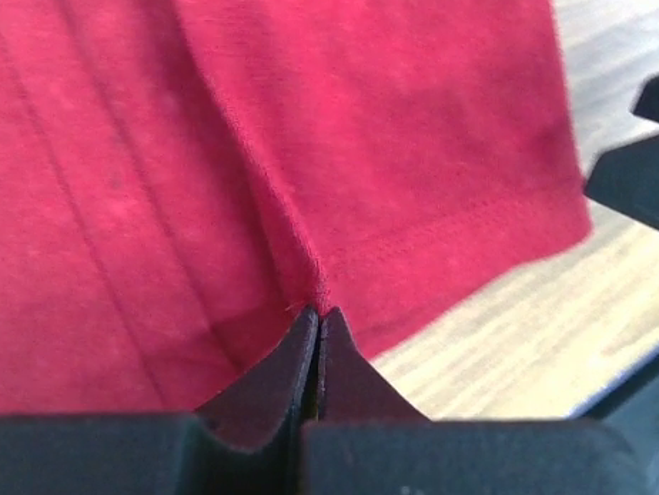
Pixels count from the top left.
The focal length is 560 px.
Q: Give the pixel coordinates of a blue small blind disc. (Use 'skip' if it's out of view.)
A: skip
Q: At which pixel can you see the t-shirt, and how far away, in centimeters? (Use 'skip' if it's out of view.)
A: (243,116), 14 cm
Q: Tell me which of the surface at (79,24) and the surface at (492,129) sits nearer to the lens.
A: The surface at (79,24).
